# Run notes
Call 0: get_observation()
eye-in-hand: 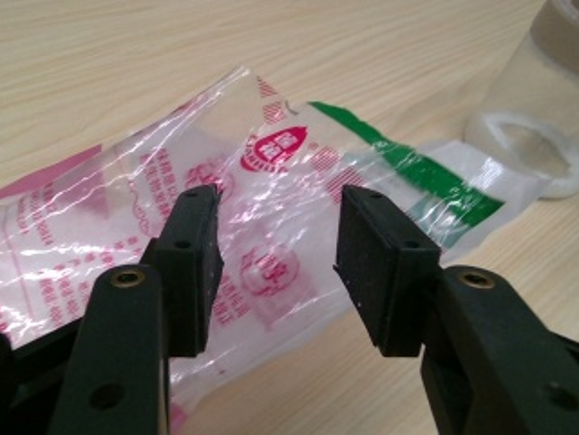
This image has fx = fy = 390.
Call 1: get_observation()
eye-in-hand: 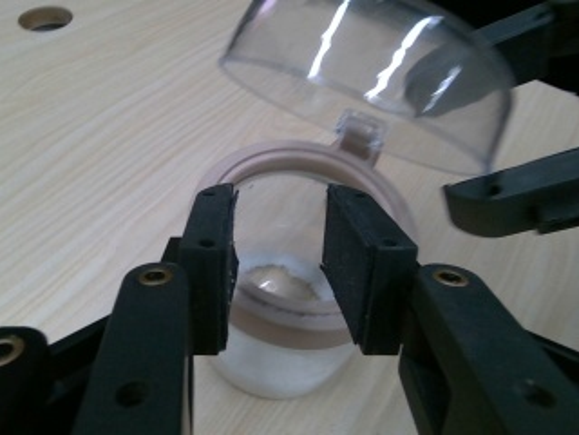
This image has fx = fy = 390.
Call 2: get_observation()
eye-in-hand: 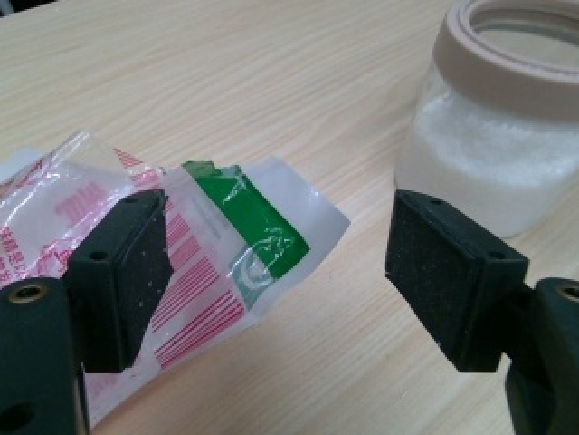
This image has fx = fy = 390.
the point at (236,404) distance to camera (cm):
15.7
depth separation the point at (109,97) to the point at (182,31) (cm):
6.4
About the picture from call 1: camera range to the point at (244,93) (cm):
32.5
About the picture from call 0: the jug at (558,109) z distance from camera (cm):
20.4
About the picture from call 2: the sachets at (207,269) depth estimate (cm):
10.6
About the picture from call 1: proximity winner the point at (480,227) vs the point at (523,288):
point at (480,227)
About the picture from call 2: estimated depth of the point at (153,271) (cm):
8.8
